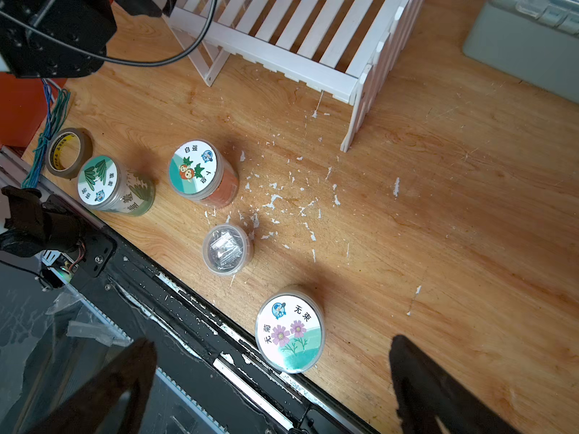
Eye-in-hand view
Q1. What lateral correction lines the TCP up with the flower-lidded tub @ (289, 332)?
A) right by 2.1 centimetres B) left by 2.1 centimetres
A1. A

Q2. What is the projected distance from the fingertips to the flower-lidded tub @ (289, 332) along the approach direction?
A) 13.3 centimetres B) 6.2 centimetres C) 2.8 centimetres D) 28.9 centimetres
A2. A

